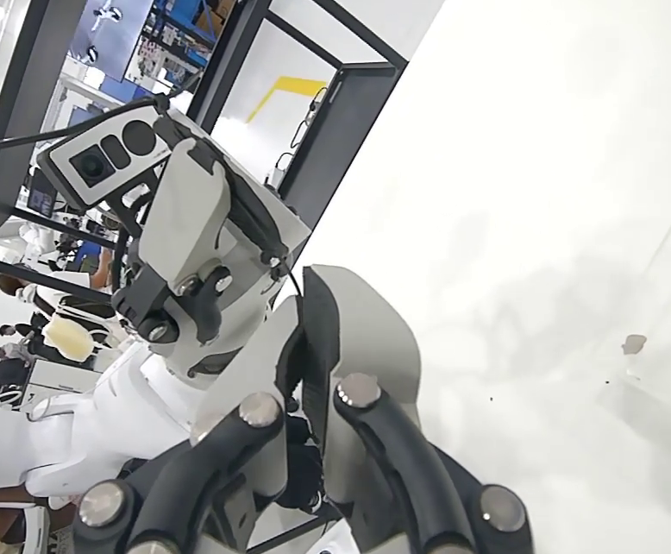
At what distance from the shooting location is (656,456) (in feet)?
0.71

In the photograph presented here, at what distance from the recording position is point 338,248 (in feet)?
1.77

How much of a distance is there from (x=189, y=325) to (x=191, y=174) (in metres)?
0.08

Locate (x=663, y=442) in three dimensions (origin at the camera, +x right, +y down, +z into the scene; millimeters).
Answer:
(172, 88, 217)

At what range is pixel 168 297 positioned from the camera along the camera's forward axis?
0.525ft

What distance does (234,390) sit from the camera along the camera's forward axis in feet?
0.29

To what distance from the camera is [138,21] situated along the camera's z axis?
13.970 feet

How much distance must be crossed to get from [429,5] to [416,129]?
1945 millimetres

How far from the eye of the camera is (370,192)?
1.704ft

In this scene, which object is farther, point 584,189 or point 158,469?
point 584,189

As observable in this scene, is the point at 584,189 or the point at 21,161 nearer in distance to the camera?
the point at 584,189

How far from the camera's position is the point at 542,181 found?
33.1 cm

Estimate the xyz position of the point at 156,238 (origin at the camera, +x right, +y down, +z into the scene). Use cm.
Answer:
(-5.9, -1.1, 13.2)

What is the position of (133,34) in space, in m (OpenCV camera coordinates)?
(-2.220, -2.607, 4.294)

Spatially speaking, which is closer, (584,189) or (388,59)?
(584,189)

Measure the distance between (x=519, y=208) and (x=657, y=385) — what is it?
162 mm

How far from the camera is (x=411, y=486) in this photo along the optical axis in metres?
0.07

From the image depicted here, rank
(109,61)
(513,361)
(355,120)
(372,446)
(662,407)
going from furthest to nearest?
(109,61), (355,120), (513,361), (662,407), (372,446)

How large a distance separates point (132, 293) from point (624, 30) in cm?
40.0

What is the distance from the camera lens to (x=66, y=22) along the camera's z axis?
804 mm

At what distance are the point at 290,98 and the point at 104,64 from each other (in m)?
2.73

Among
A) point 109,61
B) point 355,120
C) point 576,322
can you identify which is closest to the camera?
point 576,322

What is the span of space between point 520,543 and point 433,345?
30.5cm
